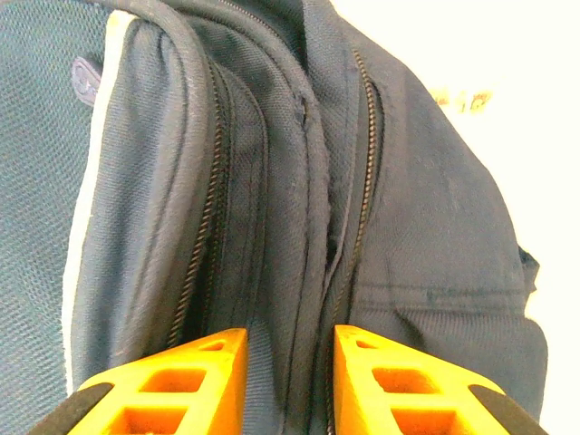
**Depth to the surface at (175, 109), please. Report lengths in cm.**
approx. 7.9 cm

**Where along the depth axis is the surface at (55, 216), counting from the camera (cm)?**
approx. 10.8 cm

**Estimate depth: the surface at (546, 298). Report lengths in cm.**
approx. 14.5 cm

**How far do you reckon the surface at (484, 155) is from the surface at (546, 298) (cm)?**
approx. 6.6 cm

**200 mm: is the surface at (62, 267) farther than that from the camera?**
no

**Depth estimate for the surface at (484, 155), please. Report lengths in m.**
approx. 0.158 m

